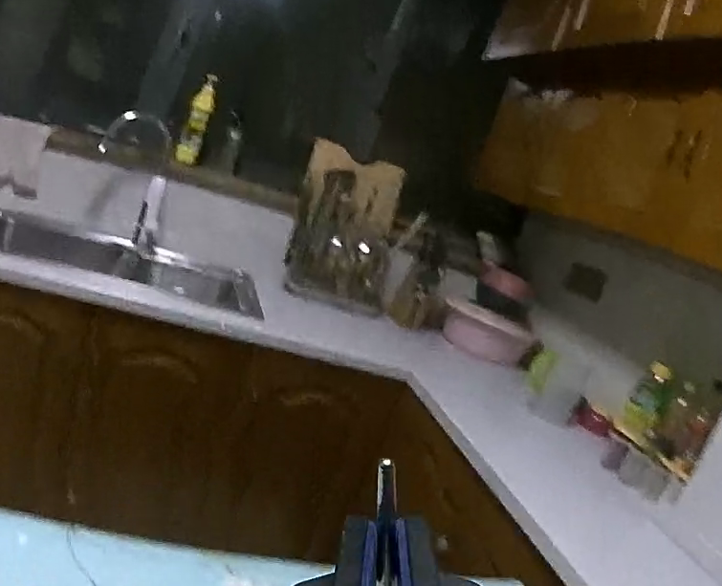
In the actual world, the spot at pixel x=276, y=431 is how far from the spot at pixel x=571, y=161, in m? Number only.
1.01
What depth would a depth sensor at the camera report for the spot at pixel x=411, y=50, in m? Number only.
1.88
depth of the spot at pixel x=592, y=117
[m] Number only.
1.41
